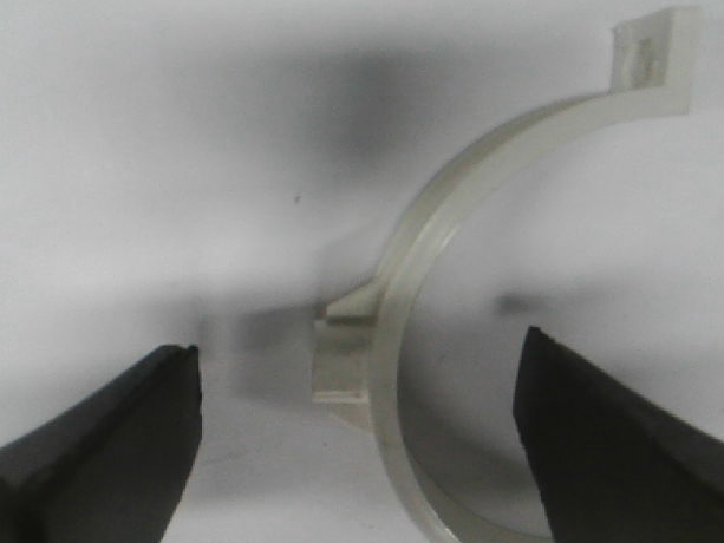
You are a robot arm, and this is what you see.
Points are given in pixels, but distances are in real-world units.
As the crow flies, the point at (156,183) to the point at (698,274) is 129 mm.
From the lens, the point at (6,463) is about 72 mm away.
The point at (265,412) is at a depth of 141 mm.
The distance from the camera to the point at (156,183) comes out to 127 mm.
